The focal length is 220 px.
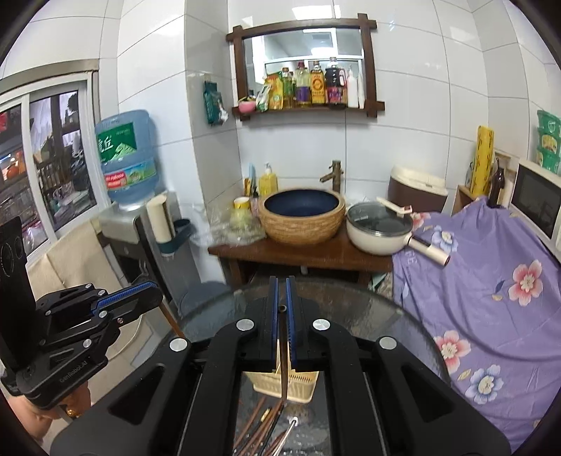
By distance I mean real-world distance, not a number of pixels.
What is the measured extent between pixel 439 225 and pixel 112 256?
1540mm

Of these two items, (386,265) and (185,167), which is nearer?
(386,265)

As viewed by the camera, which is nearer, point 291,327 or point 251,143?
point 291,327

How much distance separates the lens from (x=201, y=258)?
109.2 centimetres

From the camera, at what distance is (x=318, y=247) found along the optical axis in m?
0.891

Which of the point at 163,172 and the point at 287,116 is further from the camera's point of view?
the point at 287,116

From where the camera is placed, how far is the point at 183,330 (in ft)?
1.802

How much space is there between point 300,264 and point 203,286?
589mm

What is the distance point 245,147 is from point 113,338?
119.6cm

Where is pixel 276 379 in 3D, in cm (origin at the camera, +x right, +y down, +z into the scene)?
(-0.6, 27.1, 31.3)

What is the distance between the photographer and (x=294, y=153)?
1.116 metres

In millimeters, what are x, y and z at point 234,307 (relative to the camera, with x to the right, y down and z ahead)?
(-143, 254, 637)

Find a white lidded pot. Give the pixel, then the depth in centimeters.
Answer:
[380, 228], 74.4 centimeters

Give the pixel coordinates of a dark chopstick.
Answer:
[283, 368]

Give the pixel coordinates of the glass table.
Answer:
[386,316]

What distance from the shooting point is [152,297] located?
0.131 m

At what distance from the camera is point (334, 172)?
101.2 cm

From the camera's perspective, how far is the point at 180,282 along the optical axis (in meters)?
1.004

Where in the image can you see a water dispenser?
(130,158)

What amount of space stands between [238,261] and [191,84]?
82.0 centimetres

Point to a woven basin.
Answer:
(303,218)

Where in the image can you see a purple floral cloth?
(491, 281)

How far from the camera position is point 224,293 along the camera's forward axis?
27.21 inches
